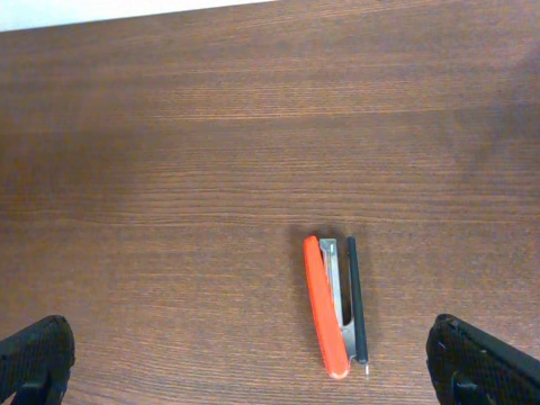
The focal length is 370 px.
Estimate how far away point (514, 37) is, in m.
0.33
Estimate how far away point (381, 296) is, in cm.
28.4
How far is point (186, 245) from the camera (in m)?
0.33
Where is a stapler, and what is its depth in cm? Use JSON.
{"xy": [341, 338], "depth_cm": 26.2}
